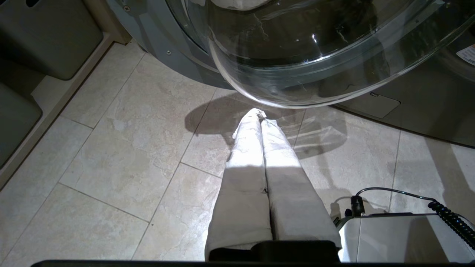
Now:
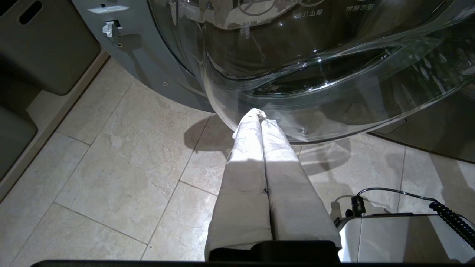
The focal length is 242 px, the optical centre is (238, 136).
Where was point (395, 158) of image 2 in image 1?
[390, 141]
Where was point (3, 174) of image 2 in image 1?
[9, 154]
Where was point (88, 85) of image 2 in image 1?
[91, 71]
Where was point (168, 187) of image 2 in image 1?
[169, 168]
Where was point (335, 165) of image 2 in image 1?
[332, 148]
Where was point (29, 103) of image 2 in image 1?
[34, 88]
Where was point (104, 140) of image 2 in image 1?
[106, 124]
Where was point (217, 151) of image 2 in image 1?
[217, 134]
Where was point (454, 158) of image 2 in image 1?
[448, 141]
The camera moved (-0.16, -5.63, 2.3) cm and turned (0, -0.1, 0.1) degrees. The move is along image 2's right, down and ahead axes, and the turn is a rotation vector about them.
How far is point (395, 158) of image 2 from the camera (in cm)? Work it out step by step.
Same point in image 1: (390, 141)
Lens distortion: small
Without the rotation = (390, 141) rotated by (0, 0.1, -0.1) degrees = (391, 141)
Parallax in y = 141 − 158 = -17 px
Pixels from centre = 141 − 136 = 5 px
Depth = (focal length × move down − pixels from centre × move ahead) ÷ parallax = (242 × (-5.63) − 5 × 2.3) ÷ (-17) = (-1362.46 − 11.5) ÷ (-17) = -1373.96 ÷ (-17) = 80.8 cm
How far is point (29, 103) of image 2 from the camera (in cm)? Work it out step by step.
Same point in image 1: (34, 88)
Lens distortion: small
Without the rotation = (34, 88) rotated by (0, 0.1, -0.1) degrees = (35, 88)
Parallax in y = 88 − 103 = -15 px
Pixels from centre = 88 − 136 = -48 px
Depth = (focal length × move down − pixels from centre × move ahead) ÷ parallax = (242 × (-5.63) − (-48) × 2.3) ÷ (-15) = (-1362.46 − (-110.4)) ÷ (-15) = -1252.06 ÷ (-15) = 83.5 cm
